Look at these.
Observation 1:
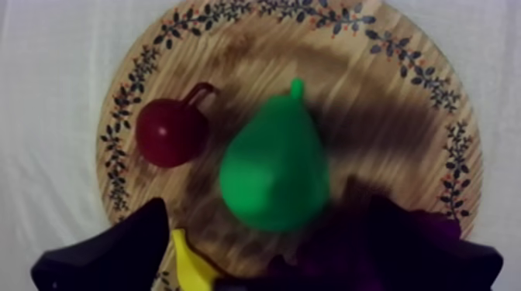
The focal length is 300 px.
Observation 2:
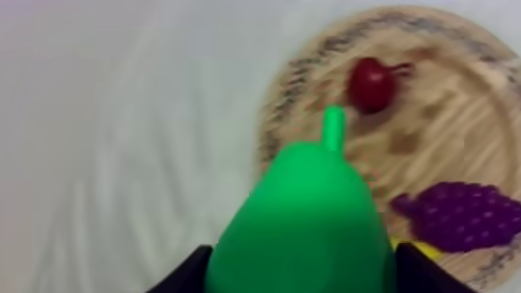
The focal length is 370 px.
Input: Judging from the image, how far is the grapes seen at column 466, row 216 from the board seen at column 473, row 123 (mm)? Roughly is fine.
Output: 107mm
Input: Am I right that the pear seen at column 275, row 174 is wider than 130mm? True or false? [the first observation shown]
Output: false
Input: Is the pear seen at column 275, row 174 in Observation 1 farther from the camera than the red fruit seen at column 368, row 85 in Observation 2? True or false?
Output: false
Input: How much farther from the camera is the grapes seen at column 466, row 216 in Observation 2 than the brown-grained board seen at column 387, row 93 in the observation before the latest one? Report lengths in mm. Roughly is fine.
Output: 120mm
